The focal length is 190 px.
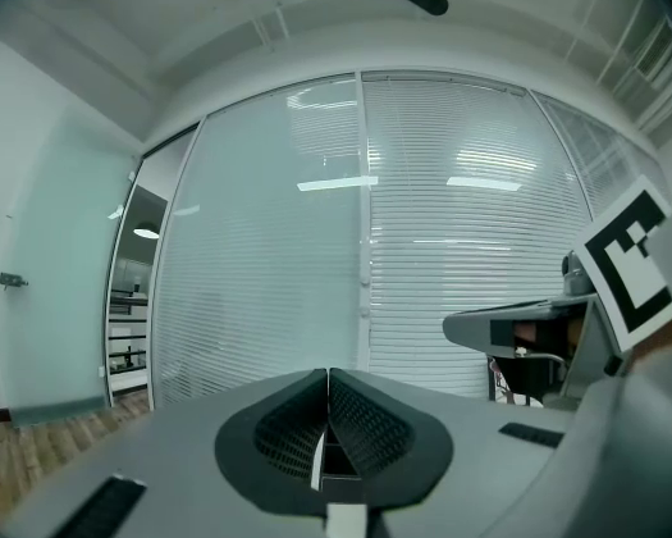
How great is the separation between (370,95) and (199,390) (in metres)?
1.627

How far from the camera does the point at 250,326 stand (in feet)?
2.216

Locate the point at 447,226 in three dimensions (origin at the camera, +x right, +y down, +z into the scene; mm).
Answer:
(386, -148, 616)

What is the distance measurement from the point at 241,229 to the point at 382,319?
65.8cm

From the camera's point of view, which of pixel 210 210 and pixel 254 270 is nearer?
pixel 254 270

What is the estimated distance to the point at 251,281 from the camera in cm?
70.5

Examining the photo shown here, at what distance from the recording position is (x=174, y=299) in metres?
0.765

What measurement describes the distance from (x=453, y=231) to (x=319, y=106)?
2.851 ft

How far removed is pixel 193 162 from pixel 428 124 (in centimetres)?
128.1

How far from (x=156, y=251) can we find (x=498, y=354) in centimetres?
133.7

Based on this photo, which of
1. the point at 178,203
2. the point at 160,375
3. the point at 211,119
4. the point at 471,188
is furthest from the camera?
the point at 211,119

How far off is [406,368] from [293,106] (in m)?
1.302

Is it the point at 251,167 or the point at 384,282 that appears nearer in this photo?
the point at 384,282

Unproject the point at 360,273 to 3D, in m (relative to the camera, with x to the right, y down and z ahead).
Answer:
(0.080, 0.015, 0.628)

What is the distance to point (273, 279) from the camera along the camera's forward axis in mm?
691

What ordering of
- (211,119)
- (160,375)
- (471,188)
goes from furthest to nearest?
(211,119) → (160,375) → (471,188)

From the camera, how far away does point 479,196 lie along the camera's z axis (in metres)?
0.608

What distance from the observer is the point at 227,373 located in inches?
25.89

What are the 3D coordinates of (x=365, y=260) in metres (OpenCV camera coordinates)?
(0.097, -0.027, 0.632)

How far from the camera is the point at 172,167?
3.919ft

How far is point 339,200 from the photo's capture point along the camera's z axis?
0.699 meters

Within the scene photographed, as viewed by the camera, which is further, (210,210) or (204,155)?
(204,155)

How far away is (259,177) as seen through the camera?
0.789 meters
